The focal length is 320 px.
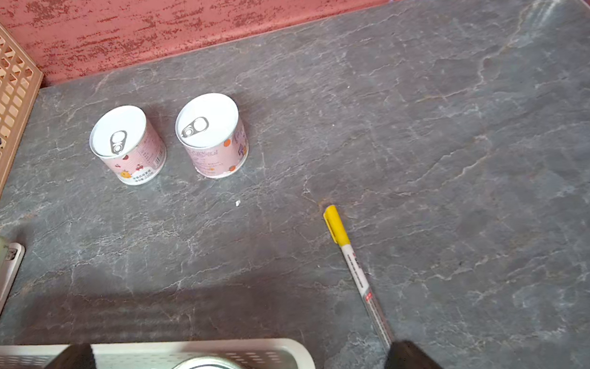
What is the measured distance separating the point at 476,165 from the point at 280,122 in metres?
0.219

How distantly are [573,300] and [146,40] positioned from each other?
61.3 centimetres

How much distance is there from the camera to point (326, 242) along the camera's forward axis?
1.113 feet

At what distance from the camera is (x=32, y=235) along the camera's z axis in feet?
1.176

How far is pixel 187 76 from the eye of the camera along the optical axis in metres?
0.479

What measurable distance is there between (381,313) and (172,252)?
0.219m

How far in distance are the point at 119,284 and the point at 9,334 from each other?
5.36 inches

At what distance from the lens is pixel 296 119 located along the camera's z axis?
16.56 inches

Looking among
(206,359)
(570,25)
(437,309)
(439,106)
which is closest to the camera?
(206,359)

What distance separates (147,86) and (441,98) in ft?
1.365

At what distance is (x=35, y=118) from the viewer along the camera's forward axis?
46.5 centimetres

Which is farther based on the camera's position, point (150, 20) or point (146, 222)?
point (150, 20)

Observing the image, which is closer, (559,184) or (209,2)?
(559,184)

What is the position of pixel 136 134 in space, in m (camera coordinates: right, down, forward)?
(-0.190, -0.056, 0.349)

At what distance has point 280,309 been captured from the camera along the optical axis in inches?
12.15

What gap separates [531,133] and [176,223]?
396 mm

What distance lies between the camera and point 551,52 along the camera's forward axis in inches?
17.26

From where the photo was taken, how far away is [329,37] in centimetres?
48.8

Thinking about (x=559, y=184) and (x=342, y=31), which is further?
(x=342, y=31)

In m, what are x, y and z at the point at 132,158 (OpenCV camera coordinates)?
(-0.195, -0.029, 0.349)

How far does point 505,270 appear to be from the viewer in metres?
0.320

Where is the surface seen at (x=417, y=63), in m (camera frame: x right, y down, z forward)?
(0.152, -0.146, 0.449)

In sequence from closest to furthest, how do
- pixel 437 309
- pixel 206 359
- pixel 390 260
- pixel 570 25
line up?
pixel 206 359 → pixel 437 309 → pixel 390 260 → pixel 570 25
